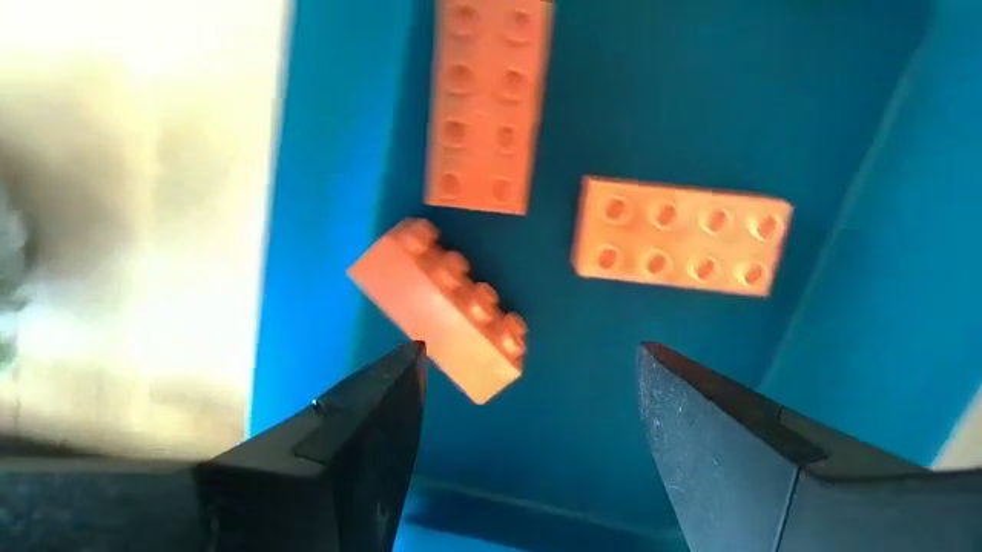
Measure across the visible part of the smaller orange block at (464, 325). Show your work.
True span ≈ 6.5 cm
Edge pixels: (379, 240), (517, 378)
Apparent span = √((517 - 379)² + (378 - 240)²) = 195 px
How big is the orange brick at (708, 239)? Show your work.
True span ≈ 6.6 cm
Edge pixels: (577, 225), (781, 248)
Apparent span = √((781 - 577)² + (248 - 225)²) = 205 px
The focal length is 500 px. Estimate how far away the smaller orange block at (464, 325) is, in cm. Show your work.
Depth = focal length · true span / apparent span = 500 · 6.5 / 195 = 16.7 cm
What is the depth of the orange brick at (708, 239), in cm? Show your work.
Depth = focal length · true span / apparent span = 500 · 6.6 / 205 = 16.1 cm
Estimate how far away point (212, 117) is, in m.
0.179
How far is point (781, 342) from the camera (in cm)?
19.3
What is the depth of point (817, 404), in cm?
19.8
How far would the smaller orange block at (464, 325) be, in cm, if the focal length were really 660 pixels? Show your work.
Depth = focal length · true span / apparent span = 660 · 6.5 / 195 = 22.0 cm
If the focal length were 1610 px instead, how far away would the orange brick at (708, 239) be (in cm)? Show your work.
Depth = focal length · true span / apparent span = 1610 · 6.6 / 205 = 51.8 cm
